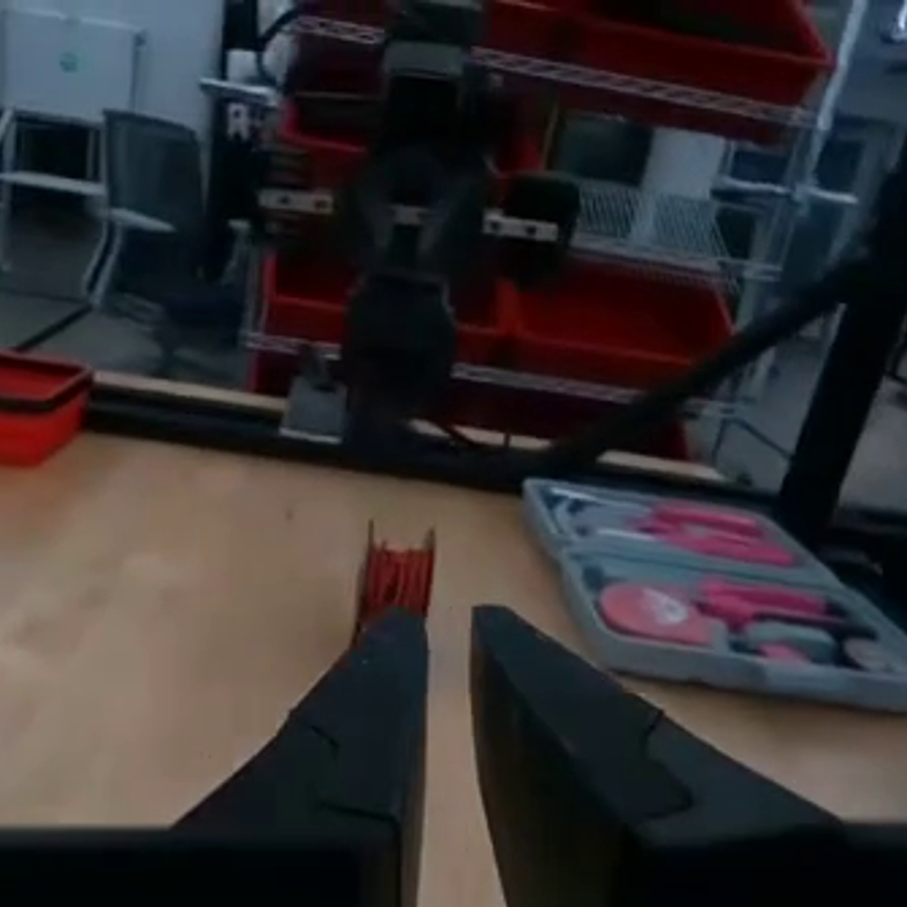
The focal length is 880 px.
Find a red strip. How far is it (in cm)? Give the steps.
Pixel: (396, 575)
Edge pixels: (361, 579), (431, 587)
Span in pixels = √((431 - 361)² + (587 - 579)²) = 70 px
Real span ≈ 3.6 cm
Distance from the camera = focal length · real span / span in pixels = 880 · 3.6 / 70 = 45.3 cm
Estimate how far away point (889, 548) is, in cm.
73.8
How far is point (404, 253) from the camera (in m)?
0.462
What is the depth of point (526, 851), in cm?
8.1
